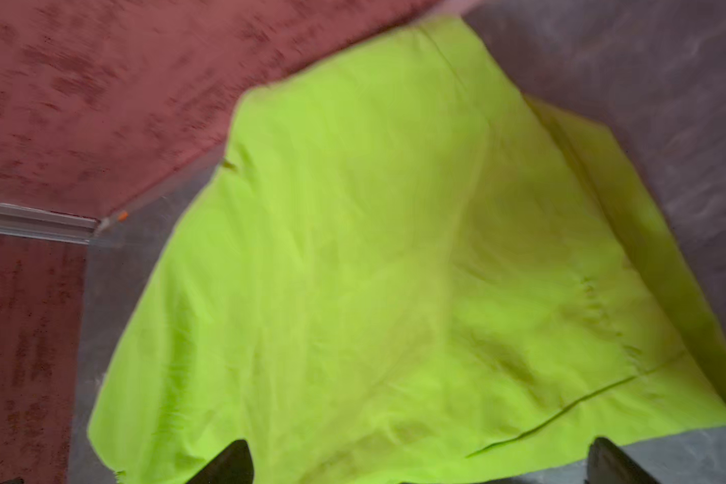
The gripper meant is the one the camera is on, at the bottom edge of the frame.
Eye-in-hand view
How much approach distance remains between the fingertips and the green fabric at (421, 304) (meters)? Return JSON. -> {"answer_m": 0.092}
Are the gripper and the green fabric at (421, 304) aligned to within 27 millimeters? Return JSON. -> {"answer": true}
